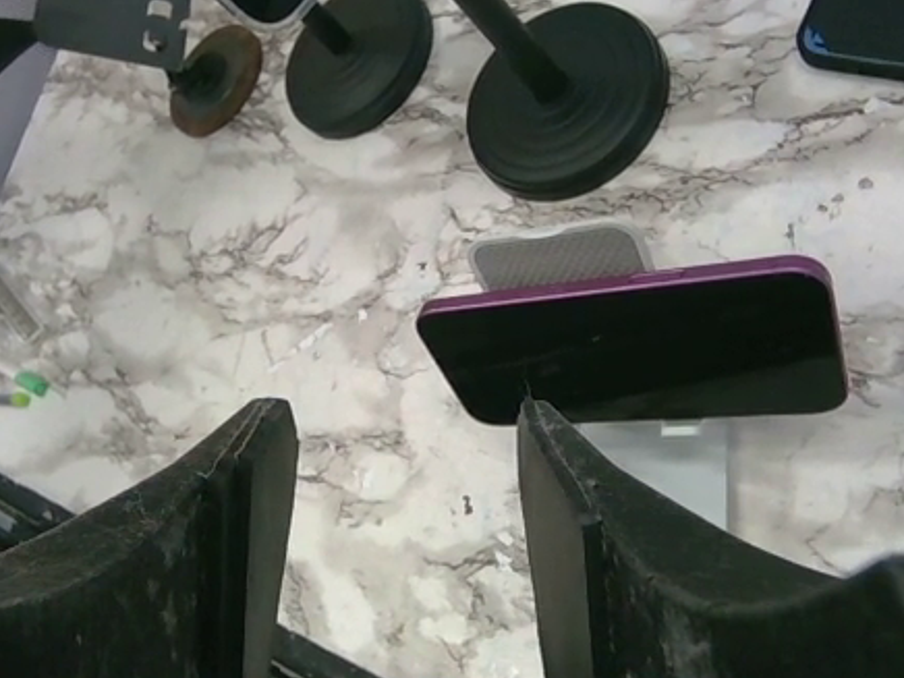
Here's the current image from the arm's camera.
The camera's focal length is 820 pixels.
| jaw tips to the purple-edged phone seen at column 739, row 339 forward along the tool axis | 8.5 centimetres. |
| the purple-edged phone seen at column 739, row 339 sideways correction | 10.7 centimetres to the right. |
